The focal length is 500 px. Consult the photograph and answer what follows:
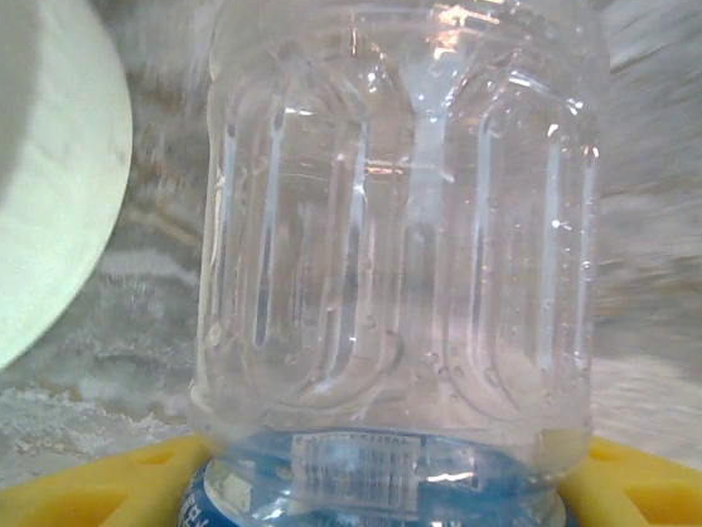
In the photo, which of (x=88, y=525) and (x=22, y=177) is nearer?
(x=88, y=525)

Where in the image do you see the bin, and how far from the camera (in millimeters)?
[18,225], 144 millimeters

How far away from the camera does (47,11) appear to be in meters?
0.15

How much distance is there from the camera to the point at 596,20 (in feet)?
0.71

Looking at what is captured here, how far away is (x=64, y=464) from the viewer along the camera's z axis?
0.18 metres

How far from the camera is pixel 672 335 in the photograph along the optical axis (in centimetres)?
18.7

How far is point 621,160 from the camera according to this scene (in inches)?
8.02

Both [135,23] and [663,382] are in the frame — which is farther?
[135,23]

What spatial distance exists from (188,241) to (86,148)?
0.05 meters

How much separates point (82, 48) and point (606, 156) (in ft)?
0.66

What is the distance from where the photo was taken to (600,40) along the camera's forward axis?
0.22 metres

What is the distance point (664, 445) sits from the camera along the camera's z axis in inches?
7.03

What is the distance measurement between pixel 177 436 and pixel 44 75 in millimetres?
126

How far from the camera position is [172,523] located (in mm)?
67

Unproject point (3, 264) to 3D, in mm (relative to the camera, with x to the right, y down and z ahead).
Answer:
(-102, 0, 146)

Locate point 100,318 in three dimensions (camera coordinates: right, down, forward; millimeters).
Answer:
(-97, 21, 193)

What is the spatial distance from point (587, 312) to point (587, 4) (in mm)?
140

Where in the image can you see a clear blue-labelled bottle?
[396,225]

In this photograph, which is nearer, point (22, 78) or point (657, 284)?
point (22, 78)
